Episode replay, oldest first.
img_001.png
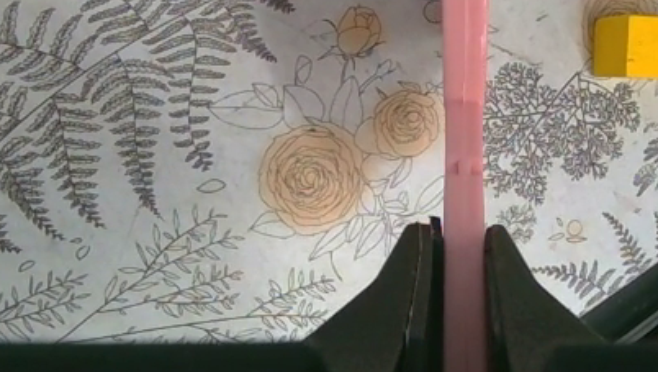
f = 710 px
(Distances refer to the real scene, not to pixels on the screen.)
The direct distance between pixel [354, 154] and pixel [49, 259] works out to 10.8 cm.
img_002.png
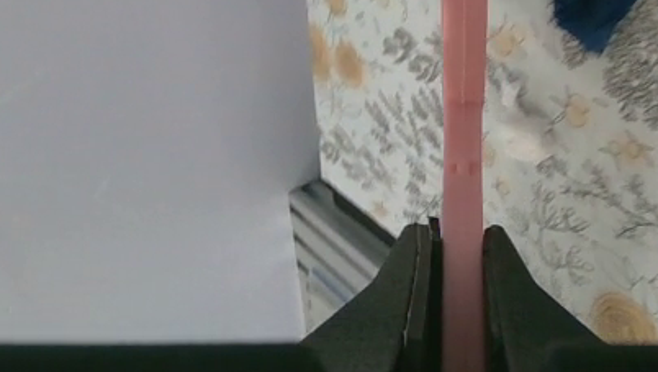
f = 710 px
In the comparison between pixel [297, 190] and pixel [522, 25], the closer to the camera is pixel [522, 25].
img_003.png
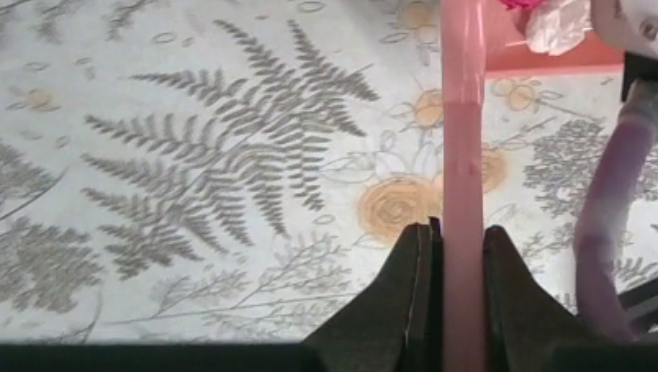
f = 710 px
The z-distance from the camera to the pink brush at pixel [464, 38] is 12.1 cm.
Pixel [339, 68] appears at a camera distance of 29.7 cm.
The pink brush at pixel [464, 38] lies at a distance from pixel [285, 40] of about 17.9 cm.
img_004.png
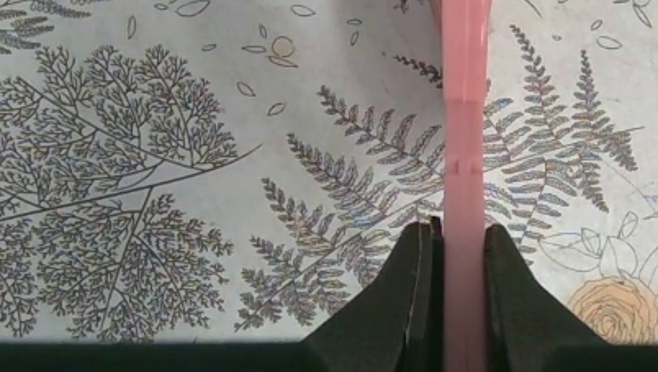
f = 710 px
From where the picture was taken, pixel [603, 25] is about 24.4 cm away.
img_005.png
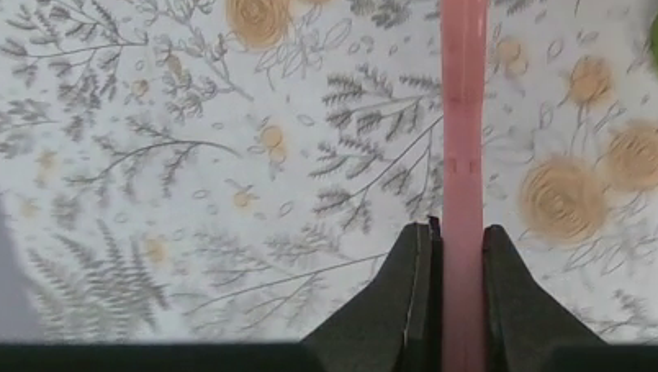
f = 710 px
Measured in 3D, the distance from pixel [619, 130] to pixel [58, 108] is 34.2 cm.
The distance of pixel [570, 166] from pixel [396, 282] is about 21.4 cm.
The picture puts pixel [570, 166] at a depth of 29.6 cm.
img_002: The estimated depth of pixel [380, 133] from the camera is 42.5 cm.
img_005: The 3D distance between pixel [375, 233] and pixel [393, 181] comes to 3.0 cm.
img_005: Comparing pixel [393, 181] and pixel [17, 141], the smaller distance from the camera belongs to pixel [393, 181].
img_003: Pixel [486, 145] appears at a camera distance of 31.6 cm.
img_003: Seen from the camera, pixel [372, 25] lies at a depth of 28.6 cm.
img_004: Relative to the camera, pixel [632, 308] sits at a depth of 25.8 cm.
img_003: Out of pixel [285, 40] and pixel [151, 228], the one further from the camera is pixel [151, 228].
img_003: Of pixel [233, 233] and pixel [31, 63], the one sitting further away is pixel [233, 233].
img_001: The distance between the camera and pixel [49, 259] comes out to 25.8 cm.
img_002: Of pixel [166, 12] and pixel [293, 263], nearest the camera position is pixel [166, 12].
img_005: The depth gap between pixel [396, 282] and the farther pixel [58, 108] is 36.3 cm.
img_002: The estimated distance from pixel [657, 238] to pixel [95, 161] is 34.8 cm.
